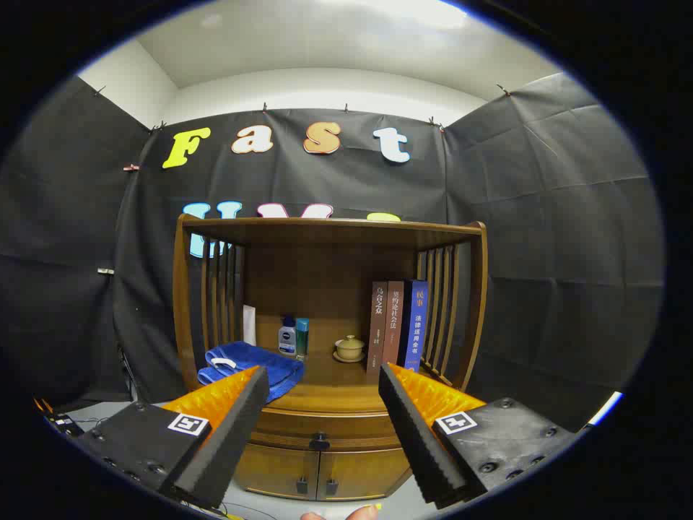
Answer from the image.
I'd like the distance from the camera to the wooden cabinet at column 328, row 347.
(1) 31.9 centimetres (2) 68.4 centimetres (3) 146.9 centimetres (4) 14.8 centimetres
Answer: 2
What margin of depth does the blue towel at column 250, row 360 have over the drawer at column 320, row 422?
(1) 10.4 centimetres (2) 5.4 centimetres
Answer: 1
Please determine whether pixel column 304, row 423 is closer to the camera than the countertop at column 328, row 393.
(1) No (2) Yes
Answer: 2
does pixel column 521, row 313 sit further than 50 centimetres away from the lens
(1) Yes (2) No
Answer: 1
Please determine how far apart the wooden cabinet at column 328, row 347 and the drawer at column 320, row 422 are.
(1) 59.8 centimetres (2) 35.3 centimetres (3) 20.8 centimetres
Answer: 2
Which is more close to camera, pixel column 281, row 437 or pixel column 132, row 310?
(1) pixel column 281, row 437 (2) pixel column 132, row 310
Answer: 1
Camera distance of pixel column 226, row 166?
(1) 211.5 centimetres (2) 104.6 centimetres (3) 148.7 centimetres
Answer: 2
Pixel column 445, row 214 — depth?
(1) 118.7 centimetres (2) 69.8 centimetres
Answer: 1
